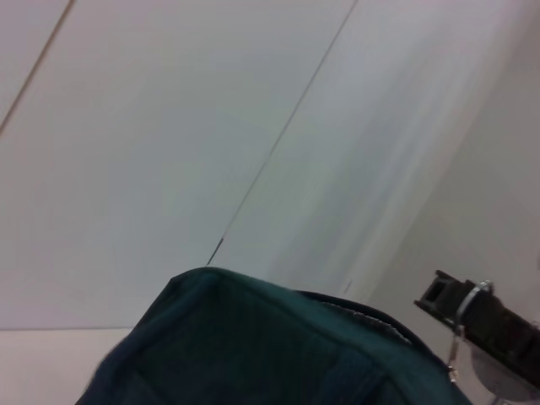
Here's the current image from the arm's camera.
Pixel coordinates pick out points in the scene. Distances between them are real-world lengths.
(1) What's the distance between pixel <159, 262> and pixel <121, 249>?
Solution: They're about 76 mm apart.
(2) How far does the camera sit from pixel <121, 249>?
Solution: Maybe 542 mm.
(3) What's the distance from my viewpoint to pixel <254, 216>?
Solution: 747 mm.
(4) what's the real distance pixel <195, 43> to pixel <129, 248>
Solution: I get 224 mm.
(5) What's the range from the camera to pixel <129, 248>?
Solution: Around 553 mm.
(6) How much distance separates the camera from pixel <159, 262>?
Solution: Pixel <159, 262> sits about 609 mm away.
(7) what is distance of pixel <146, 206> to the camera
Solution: Close to 541 mm.
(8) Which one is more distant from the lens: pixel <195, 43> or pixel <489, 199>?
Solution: Pixel <489, 199> is the more distant one.
